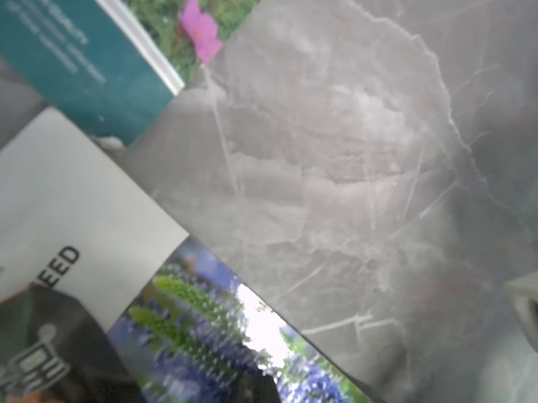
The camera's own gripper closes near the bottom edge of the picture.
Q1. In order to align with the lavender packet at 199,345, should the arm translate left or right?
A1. Left

